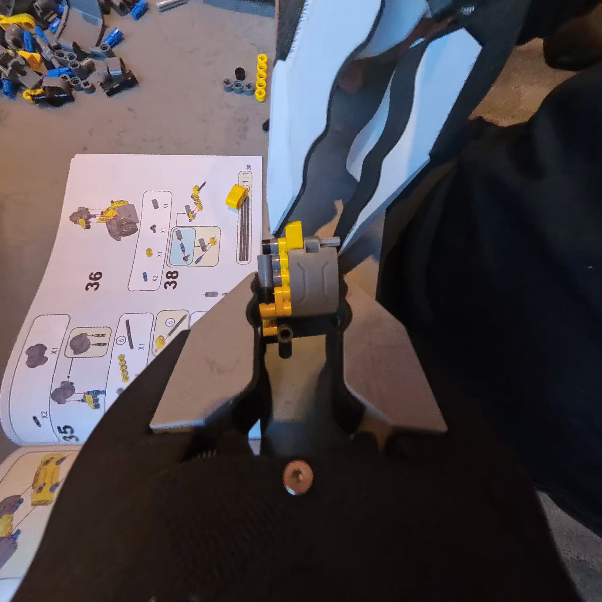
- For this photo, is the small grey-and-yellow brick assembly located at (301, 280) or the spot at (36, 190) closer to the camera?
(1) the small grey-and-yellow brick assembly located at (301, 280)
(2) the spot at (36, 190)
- (1)
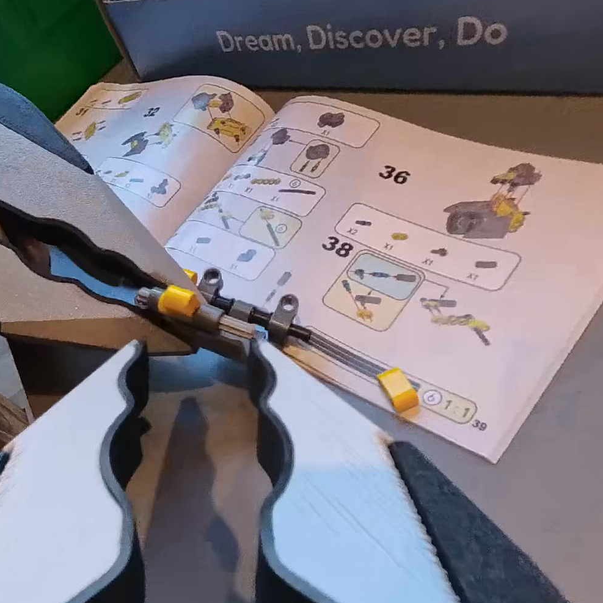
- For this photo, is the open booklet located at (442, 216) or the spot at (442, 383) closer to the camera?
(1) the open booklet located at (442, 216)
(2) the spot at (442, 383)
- (2)
